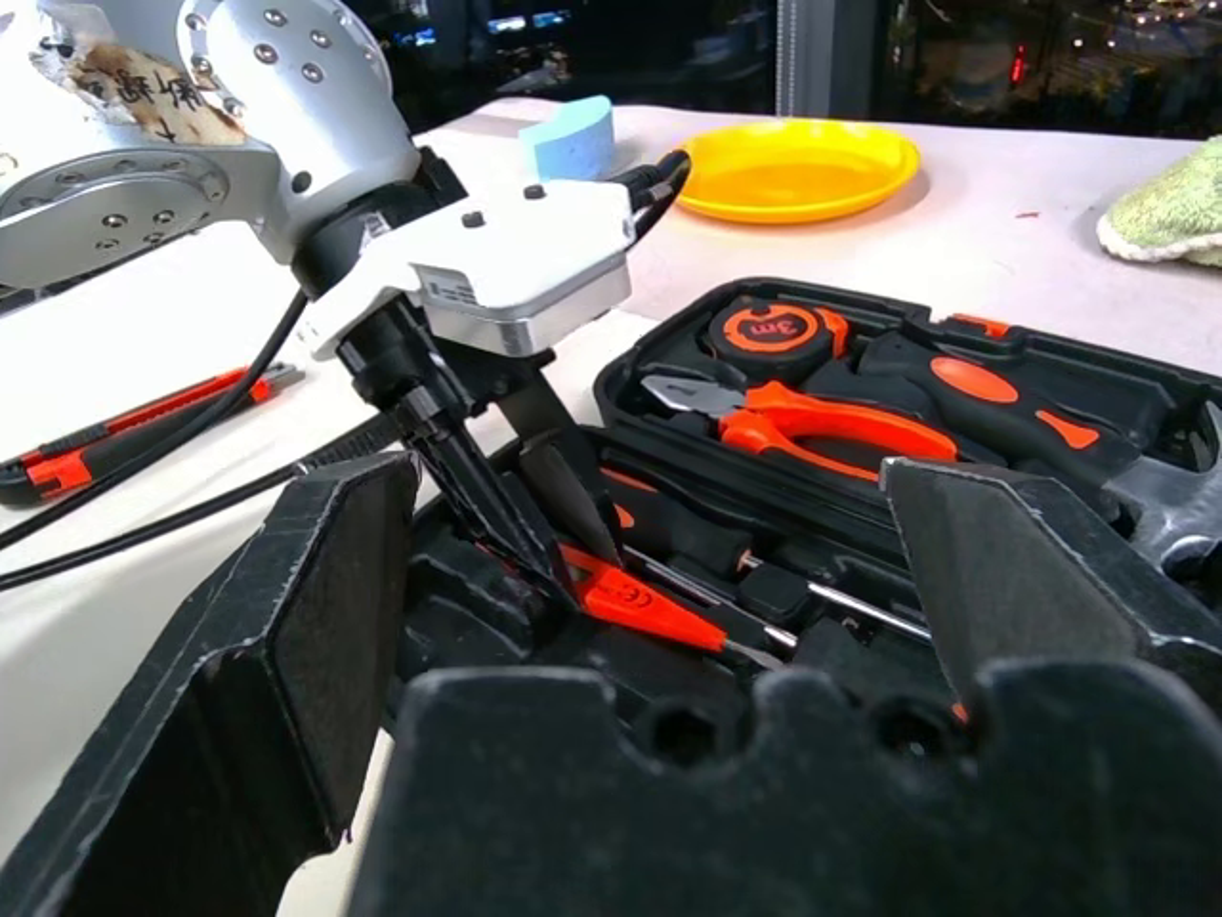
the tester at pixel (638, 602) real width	15 mm
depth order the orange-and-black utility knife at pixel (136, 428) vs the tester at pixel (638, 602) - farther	the orange-and-black utility knife
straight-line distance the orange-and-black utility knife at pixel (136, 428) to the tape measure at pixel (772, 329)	312 mm
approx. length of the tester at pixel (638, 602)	52 mm
